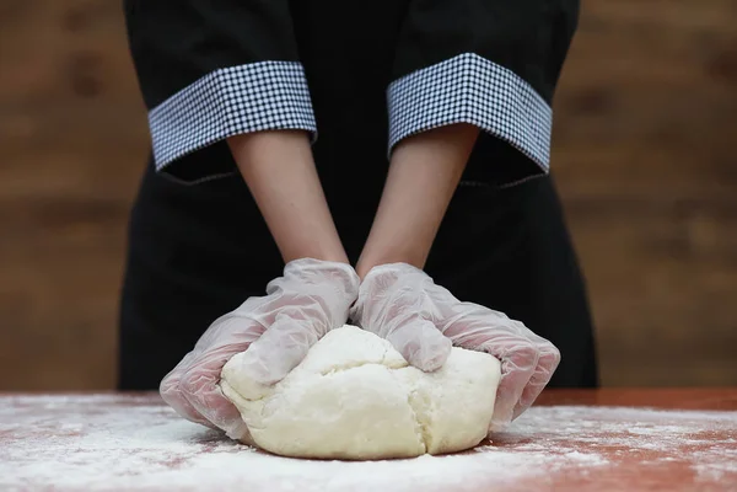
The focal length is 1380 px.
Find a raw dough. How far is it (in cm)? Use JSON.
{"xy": [367, 401], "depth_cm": 103.8}
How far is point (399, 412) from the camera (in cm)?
103.8
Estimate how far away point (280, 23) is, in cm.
123.9
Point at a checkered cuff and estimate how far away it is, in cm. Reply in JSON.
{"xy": [231, 107], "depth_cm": 121.2}
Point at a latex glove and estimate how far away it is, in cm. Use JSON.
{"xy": [455, 325], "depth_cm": 110.6}
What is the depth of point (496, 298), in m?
1.51
